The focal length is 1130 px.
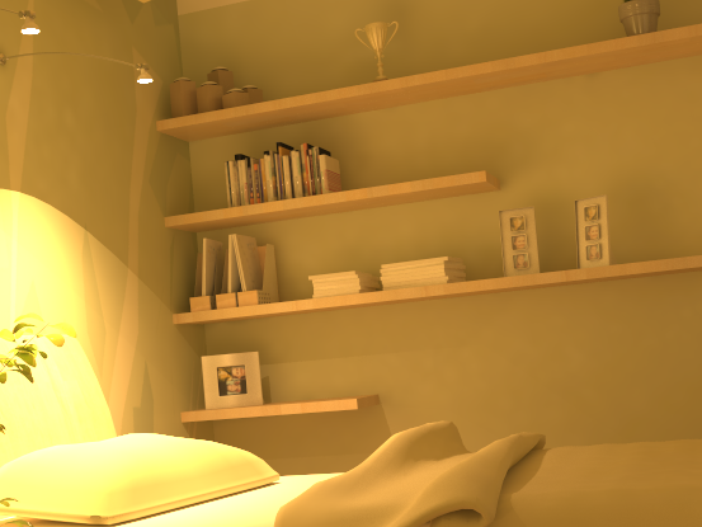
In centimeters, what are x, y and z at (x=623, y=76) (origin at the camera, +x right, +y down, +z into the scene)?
(104, -71, 437)

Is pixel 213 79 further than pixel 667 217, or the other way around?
pixel 213 79

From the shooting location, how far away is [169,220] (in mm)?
4585

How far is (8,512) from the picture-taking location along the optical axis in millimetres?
2730

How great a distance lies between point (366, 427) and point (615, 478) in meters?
2.25

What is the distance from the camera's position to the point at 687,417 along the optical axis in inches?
166

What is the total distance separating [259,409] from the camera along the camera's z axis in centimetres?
442

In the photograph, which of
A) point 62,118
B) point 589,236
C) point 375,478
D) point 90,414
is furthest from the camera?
point 589,236

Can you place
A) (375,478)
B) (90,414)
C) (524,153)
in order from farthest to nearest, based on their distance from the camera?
(524,153) → (90,414) → (375,478)

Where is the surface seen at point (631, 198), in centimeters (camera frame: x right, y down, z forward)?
(106, -24, 433)

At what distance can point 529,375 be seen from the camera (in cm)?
441

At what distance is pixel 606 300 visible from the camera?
4.34 meters

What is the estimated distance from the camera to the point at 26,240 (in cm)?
361

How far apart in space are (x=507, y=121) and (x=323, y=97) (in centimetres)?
73

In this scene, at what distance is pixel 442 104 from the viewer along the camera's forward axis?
4.57m

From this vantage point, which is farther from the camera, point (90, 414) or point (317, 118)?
point (317, 118)

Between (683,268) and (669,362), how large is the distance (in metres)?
0.46

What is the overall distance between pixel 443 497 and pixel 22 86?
88.4 inches

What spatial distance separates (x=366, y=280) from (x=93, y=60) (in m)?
1.34

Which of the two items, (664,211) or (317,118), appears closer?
(664,211)

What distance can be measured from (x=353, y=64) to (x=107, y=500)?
8.37 ft

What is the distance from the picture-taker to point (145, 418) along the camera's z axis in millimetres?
4236

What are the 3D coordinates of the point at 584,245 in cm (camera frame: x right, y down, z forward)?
(86, -6, 420)
